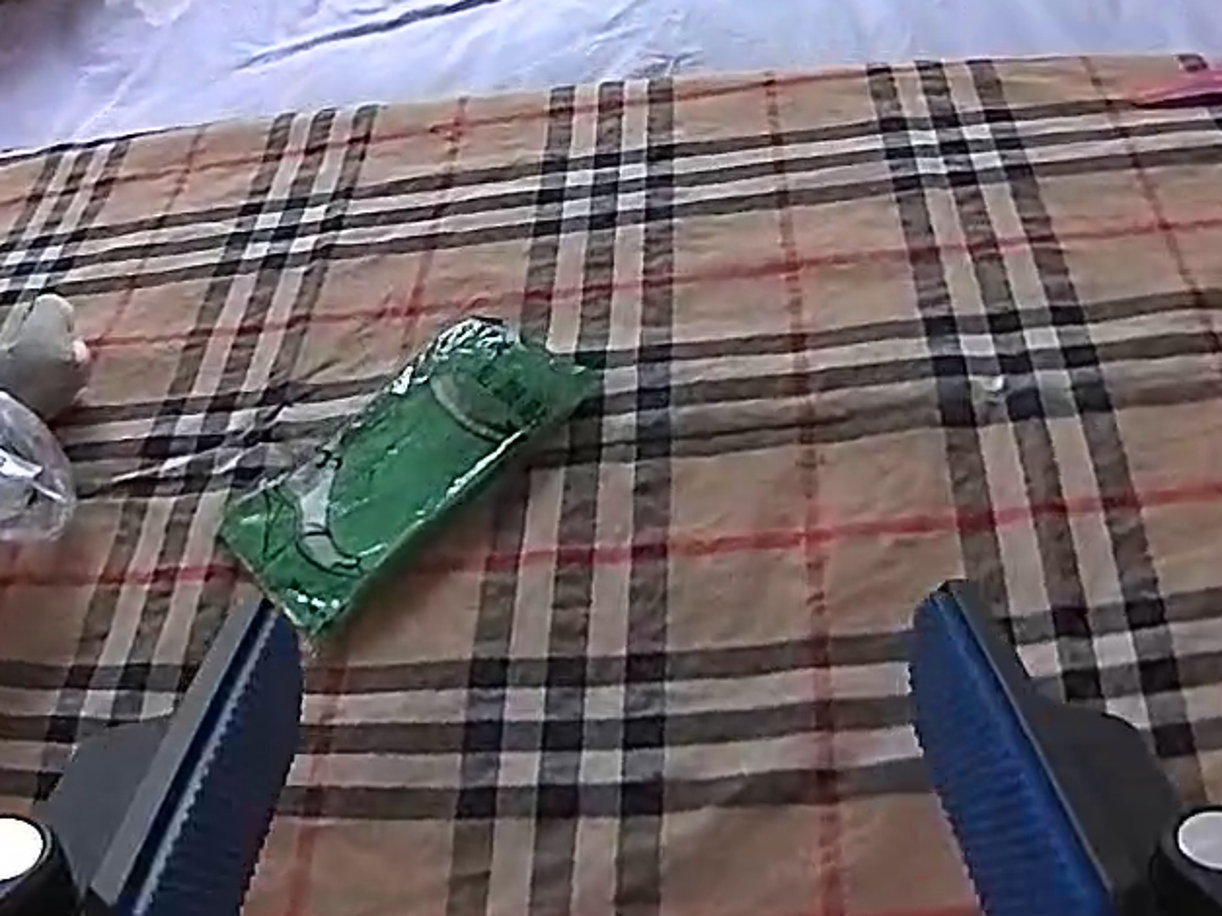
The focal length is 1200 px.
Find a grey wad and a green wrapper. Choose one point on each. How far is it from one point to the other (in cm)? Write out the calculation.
Grey wad: at (26, 359), depth: about 30.5 cm
Green wrapper: at (406, 464), depth: about 27.3 cm
Offset in the image plane: about 11.7 cm
Depth offset = 30.5 - 27.3 = 3.2 cm
Distance = sqrt(offset in the image plane^2 + depth offset^2) = sqrt(11.7^2 + 3.2^2) = 12.1 cm
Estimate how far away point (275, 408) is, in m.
0.308
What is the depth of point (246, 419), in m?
0.306
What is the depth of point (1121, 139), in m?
0.325
